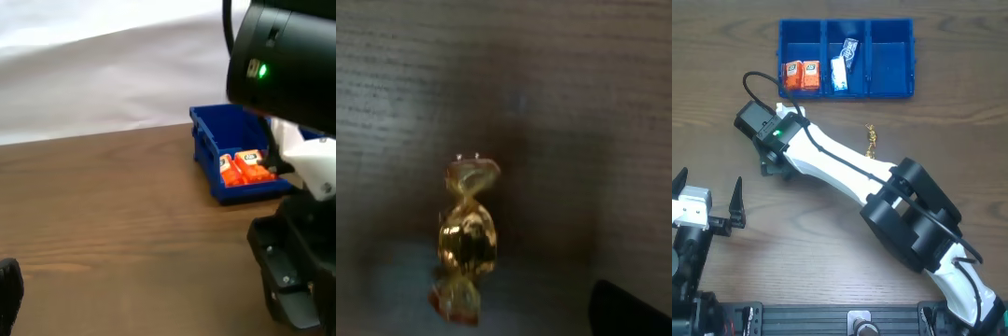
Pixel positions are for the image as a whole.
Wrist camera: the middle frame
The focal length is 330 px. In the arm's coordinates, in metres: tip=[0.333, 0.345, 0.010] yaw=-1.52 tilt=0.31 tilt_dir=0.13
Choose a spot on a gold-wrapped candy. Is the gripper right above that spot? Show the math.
Gold-wrapped candy: at (468, 234)
Spot straight below the gripper: (458, 267)
Gap right in the picture: about 0.003 m
Gap up in the picture: about 0.011 m
Picture right, in the arm's axes = (cos(yaw), sin(yaw)) = (cos(-1.52), sin(-1.52)) = (0.051, -0.999)
Picture up, in the arm's axes = (-sin(yaw), cos(yaw)) = (0.999, 0.051)
Move = gap right * picture right + gap up * picture up = 0.003 * (0.051, -0.999) + 0.011 * (0.999, 0.051) = (0.011, -0.002) m
Target = tip + move = (0.333, 0.345) + (0.011, -0.002) = (0.344, 0.343) m
Length of the move = sqrt(0.011^2 + (-0.002)^2) = 0.011 m
Lined up (within 0.02 m)? 0.011 < 0.02, so yes
